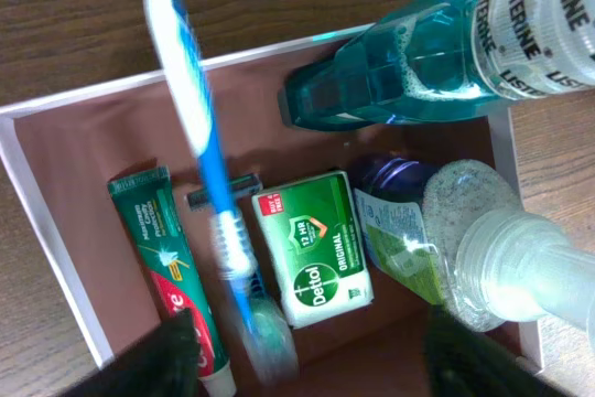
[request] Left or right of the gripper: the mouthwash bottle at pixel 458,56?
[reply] Right.
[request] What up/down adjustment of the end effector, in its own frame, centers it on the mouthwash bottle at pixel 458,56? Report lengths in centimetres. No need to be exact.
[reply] 6 centimetres up.
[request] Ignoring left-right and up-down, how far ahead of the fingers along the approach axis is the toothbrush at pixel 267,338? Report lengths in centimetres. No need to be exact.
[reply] 8 centimetres.
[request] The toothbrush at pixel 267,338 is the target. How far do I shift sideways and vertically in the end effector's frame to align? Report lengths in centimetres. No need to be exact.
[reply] 3 centimetres to the left, then 9 centimetres down.
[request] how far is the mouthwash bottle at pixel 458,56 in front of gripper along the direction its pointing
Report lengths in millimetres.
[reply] 32 millimetres.
